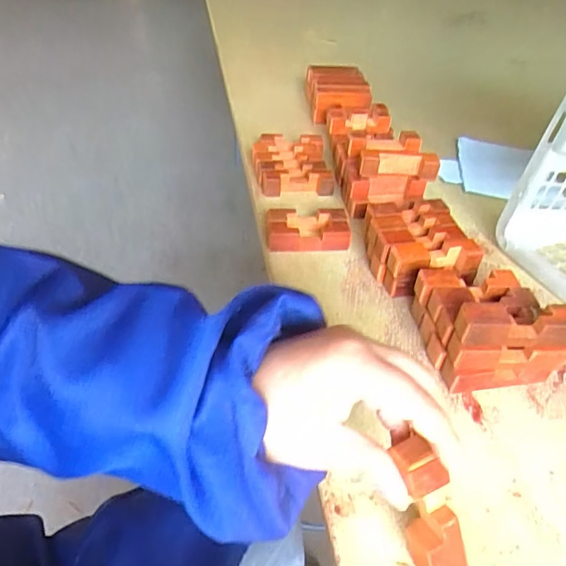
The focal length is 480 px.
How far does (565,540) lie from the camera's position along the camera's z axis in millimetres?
275

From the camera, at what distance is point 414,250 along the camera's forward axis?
0.396 meters

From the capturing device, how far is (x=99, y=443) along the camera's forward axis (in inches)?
9.03

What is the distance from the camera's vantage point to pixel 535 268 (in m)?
0.446

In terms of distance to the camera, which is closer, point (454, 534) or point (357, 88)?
point (454, 534)

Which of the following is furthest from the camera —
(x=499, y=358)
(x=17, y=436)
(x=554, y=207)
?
(x=554, y=207)

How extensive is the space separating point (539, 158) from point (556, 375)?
191 millimetres

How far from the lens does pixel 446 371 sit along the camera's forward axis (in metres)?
0.344

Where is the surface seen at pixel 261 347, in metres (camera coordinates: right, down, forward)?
(-0.010, 0.029, 0.216)

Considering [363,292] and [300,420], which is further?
[363,292]

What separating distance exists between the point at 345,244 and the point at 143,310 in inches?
10.12

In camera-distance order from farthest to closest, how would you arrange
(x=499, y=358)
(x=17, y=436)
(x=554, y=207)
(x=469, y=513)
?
(x=554, y=207)
(x=499, y=358)
(x=469, y=513)
(x=17, y=436)

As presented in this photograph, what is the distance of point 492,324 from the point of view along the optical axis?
30.9cm

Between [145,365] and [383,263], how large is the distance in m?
0.248

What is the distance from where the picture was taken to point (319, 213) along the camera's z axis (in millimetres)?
468

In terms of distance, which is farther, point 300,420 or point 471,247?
point 471,247

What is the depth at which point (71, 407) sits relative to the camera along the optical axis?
22.8 centimetres

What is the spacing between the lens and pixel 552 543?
274mm

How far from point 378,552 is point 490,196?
0.413 meters

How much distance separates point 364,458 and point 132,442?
10.8cm

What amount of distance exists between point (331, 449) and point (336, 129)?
0.450 meters

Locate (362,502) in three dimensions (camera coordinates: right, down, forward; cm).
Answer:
(4.7, 13.0, 28.4)

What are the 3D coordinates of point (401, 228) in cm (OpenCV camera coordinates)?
(10.3, -4.7, 41.7)
